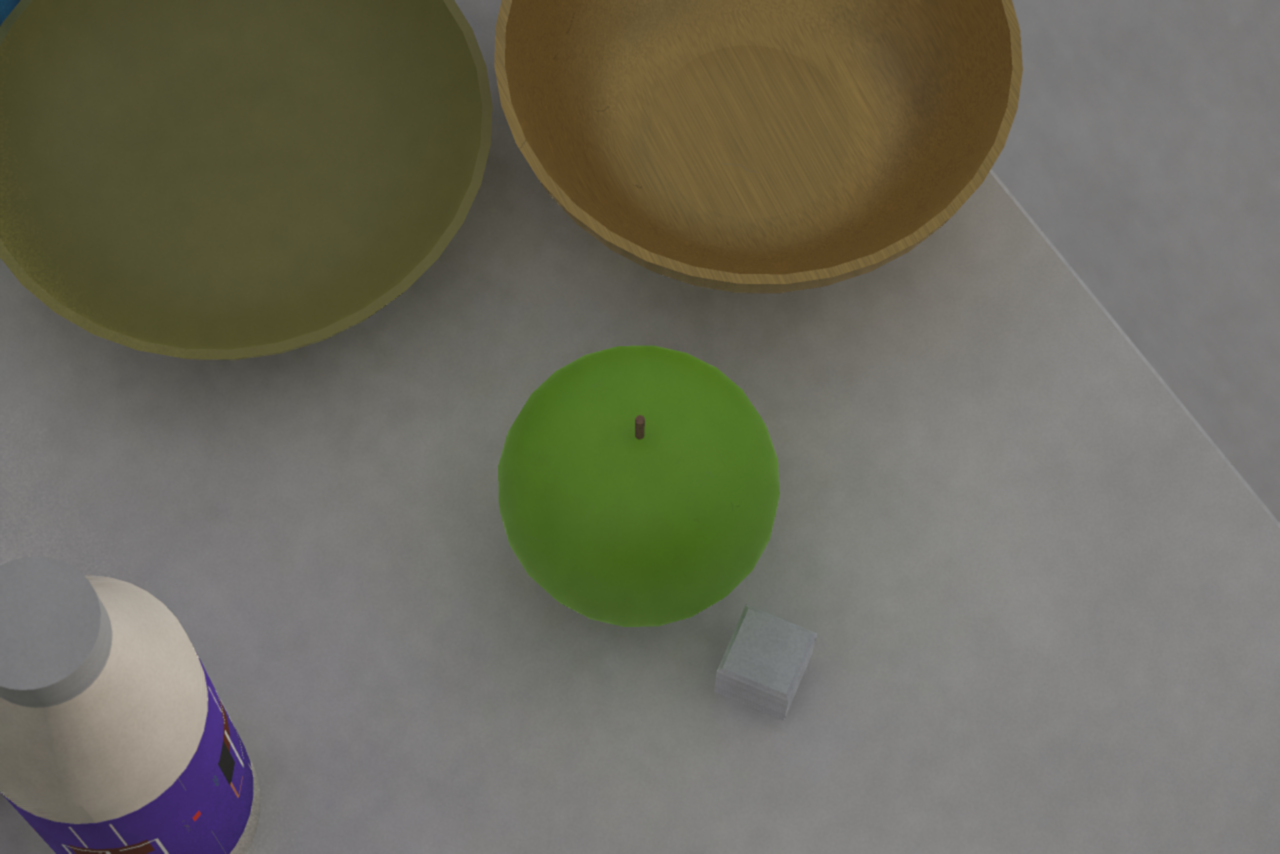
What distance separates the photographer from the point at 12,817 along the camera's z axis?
66.2 centimetres

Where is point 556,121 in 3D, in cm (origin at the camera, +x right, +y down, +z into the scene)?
(-2.5, -9.1, 72.5)

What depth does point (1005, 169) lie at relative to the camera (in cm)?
123.5

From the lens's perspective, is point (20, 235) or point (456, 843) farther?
point (20, 235)

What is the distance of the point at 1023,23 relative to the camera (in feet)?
3.72

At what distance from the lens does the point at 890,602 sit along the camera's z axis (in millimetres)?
689

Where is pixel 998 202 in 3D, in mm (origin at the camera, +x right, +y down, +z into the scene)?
(109, -68, 740)

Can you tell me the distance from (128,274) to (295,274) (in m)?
0.05

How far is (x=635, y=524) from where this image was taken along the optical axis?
0.63 meters

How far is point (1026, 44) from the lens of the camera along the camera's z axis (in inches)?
44.93

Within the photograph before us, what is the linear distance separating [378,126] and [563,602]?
17.5 centimetres

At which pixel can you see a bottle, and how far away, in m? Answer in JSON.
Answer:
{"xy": [114, 721], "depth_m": 0.541}

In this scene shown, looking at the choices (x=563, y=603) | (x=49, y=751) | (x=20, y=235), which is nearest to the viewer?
(x=49, y=751)

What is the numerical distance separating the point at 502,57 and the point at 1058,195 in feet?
1.82

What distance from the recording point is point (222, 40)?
2.468ft

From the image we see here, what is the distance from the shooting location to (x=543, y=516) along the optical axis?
2.087ft

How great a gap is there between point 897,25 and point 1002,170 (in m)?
0.50

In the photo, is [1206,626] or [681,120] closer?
[1206,626]
